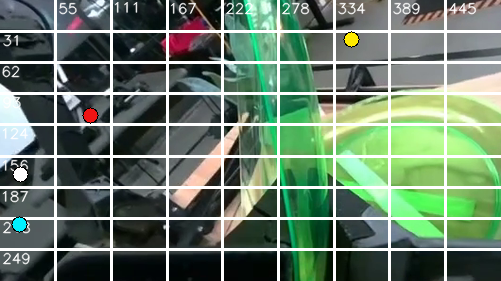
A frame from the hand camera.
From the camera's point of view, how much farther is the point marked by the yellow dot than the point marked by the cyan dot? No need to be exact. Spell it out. One hundred eighty-two centimetres.
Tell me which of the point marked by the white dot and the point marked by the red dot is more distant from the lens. The point marked by the white dot.
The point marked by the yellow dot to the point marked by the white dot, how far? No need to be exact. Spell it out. Three hundred fourteen centimetres.
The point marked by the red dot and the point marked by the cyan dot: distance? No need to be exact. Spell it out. Thirty-five centimetres.
